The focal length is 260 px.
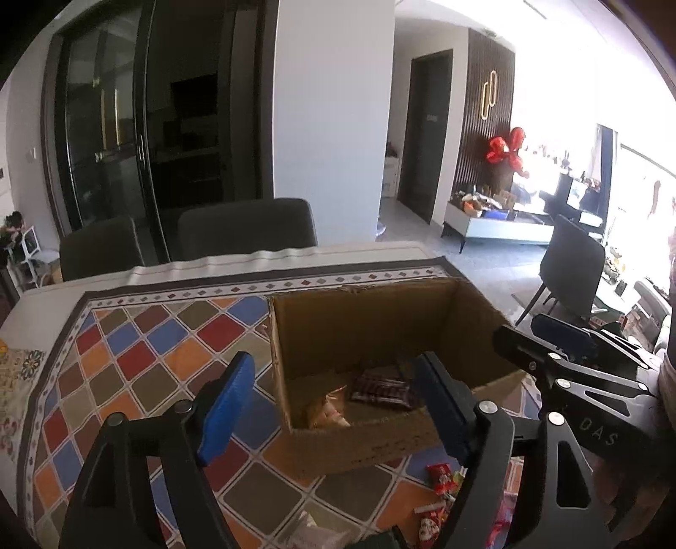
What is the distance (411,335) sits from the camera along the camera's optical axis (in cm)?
33.2

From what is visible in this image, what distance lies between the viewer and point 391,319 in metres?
0.303

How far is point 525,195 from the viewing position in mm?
2369

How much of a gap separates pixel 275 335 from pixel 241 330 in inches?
8.73

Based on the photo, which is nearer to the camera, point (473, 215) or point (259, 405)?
point (259, 405)

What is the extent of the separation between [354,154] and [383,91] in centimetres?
39.5

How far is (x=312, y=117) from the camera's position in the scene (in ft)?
3.521

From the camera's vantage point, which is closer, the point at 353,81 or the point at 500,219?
the point at 353,81

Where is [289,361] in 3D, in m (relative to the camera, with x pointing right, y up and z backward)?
(-0.056, -0.092, -0.311)

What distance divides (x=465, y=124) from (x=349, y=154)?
1.564 m

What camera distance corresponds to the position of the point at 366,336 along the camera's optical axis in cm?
31.2

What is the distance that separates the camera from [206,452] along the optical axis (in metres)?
0.060

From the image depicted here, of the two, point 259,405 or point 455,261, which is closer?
point 259,405

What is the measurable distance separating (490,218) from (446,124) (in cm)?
114.7

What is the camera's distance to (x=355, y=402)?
31.2 cm

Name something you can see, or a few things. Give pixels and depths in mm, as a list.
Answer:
- patterned tabletop (138, 360): 332 mm

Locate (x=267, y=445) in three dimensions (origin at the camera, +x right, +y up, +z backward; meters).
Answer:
(-0.080, -0.189, -0.261)

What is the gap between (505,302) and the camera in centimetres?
170.5
